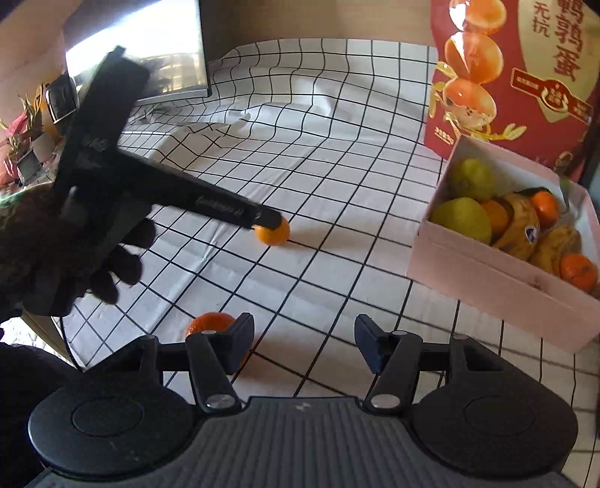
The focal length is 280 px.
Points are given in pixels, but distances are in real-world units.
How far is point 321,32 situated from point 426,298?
18.27 inches

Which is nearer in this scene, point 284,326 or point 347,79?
point 284,326

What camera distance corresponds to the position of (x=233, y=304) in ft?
0.78

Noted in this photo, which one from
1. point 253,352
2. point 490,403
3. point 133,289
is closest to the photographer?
point 490,403

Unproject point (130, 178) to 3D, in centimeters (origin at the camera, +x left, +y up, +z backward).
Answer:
(9.4, 4.1, -12.6)

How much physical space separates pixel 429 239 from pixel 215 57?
58.6cm

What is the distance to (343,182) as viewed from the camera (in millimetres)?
343

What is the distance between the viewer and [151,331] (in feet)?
0.74

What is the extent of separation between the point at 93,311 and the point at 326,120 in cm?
42.9

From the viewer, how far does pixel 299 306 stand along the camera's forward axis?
0.762ft

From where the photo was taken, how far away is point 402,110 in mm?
388

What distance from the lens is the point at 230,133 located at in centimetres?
47.5

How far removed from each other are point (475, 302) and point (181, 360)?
22.4cm

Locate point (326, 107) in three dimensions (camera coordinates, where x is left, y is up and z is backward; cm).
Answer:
(-3.8, 23.9, -41.1)

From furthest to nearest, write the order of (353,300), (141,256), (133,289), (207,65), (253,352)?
(207,65) → (141,256) → (133,289) → (353,300) → (253,352)

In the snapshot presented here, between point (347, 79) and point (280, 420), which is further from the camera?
point (347, 79)

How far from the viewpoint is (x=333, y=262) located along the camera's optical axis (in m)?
0.26

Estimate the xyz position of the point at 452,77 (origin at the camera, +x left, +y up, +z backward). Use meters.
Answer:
(-0.197, 0.233, -0.277)

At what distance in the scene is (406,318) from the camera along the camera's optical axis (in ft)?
0.70

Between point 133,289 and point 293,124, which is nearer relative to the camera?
point 133,289

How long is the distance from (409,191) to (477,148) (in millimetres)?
109

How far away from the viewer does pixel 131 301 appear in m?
0.25

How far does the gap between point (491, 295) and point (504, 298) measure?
0.01 meters
